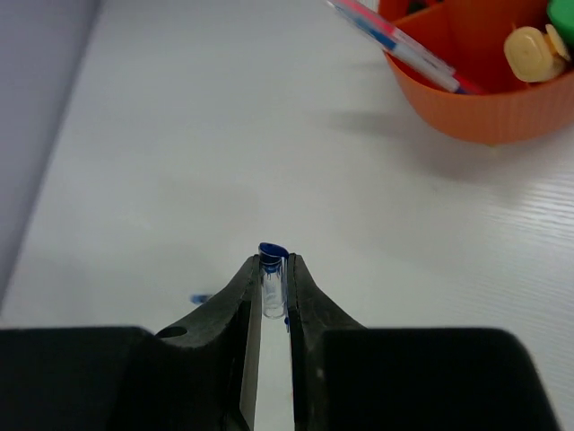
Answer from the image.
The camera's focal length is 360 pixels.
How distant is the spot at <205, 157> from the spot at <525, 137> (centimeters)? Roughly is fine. roughly 33 cm
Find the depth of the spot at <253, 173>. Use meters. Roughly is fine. I'd say 0.39 m.
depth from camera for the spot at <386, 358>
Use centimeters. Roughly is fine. Estimated at 3 cm.
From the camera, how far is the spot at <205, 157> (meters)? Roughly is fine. Maybe 0.43 m.
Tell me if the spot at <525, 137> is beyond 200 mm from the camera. Yes.
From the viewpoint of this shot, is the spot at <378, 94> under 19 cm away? No.
